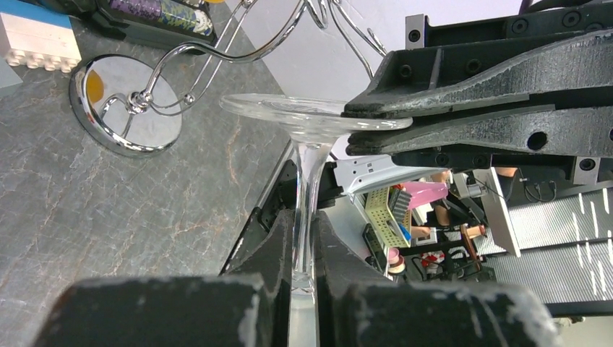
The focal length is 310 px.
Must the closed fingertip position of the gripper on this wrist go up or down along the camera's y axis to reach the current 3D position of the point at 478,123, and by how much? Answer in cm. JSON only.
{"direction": "up", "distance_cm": 3.7}

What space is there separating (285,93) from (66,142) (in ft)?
1.926

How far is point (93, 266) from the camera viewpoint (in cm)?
34.5

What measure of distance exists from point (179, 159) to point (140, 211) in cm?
10.5

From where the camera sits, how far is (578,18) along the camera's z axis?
129 millimetres

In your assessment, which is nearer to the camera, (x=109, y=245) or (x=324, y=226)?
(x=324, y=226)

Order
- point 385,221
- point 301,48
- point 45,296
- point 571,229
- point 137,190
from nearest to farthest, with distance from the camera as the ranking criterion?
point 45,296
point 137,190
point 301,48
point 385,221
point 571,229

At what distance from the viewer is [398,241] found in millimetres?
1056

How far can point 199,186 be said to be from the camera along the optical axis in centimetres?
50.0

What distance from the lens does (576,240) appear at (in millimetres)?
3908

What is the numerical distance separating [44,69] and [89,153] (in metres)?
0.106

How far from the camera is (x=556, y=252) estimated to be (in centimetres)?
391.9

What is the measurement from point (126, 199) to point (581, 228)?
5.164m

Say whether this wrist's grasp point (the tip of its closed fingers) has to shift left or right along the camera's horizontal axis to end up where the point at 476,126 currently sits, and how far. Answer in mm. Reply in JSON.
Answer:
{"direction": "right", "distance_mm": 62}

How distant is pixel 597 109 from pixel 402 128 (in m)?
0.081

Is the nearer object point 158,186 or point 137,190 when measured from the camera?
point 137,190

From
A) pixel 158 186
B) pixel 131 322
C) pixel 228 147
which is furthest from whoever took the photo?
pixel 228 147

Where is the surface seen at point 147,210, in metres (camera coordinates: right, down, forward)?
(-0.220, 0.048, 0.417)

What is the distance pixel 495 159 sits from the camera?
16.4 centimetres

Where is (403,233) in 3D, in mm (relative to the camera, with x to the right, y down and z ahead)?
(311, 200, 1052)

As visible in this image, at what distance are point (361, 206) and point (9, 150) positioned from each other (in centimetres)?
86.2

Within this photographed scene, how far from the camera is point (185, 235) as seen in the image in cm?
45.5

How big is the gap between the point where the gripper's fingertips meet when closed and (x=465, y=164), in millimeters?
87

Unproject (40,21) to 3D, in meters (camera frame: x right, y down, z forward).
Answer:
(-0.296, -0.167, 0.338)

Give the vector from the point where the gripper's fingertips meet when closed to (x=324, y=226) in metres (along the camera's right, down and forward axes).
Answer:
(0.007, 0.000, -0.036)

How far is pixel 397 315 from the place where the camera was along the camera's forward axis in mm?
31
